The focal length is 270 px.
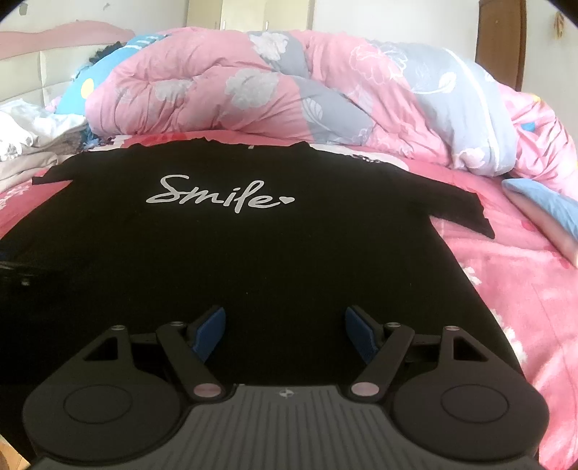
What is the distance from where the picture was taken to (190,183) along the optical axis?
30.5cm

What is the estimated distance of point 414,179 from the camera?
1.285 ft

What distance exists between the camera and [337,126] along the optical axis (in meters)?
0.489

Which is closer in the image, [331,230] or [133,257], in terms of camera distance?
[133,257]

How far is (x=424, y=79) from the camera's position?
394 mm

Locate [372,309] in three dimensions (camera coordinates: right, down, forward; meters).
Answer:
(0.053, 0.037, 0.161)

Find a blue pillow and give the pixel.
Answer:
(542,206)

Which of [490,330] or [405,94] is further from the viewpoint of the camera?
[405,94]

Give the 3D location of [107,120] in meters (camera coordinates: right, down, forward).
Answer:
(-0.389, -0.281, 0.452)

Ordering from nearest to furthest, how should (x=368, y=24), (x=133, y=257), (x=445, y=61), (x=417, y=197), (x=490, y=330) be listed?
(x=490, y=330), (x=133, y=257), (x=417, y=197), (x=445, y=61), (x=368, y=24)

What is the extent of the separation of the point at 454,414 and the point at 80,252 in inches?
9.93

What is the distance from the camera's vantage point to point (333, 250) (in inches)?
8.32

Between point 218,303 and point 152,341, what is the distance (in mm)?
78

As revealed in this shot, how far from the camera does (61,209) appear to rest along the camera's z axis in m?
0.232

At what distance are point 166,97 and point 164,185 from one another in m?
0.314

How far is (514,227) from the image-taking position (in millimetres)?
322

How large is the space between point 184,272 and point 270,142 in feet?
1.253

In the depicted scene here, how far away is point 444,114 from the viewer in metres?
0.411
